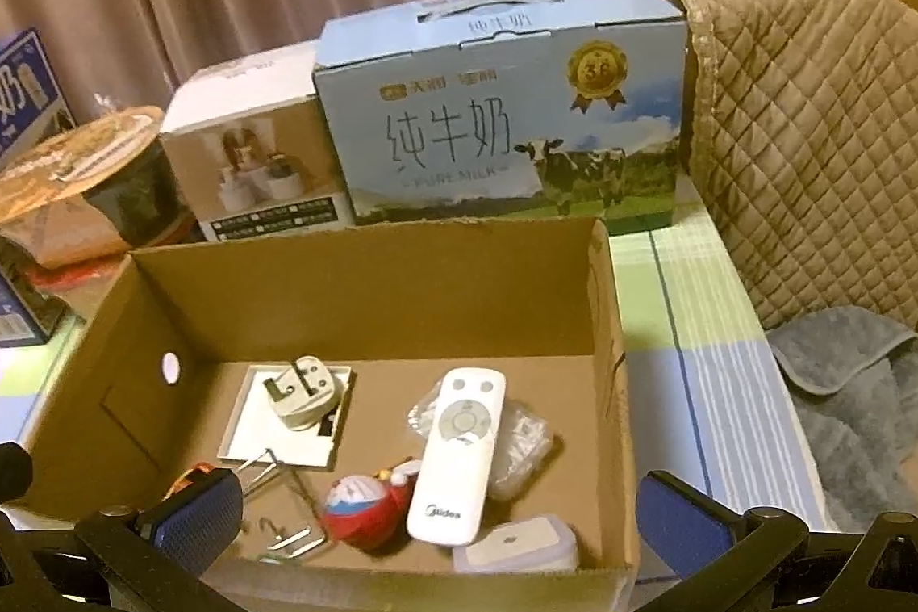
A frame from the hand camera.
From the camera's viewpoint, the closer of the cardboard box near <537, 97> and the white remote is the white remote.
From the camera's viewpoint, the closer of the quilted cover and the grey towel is the quilted cover.
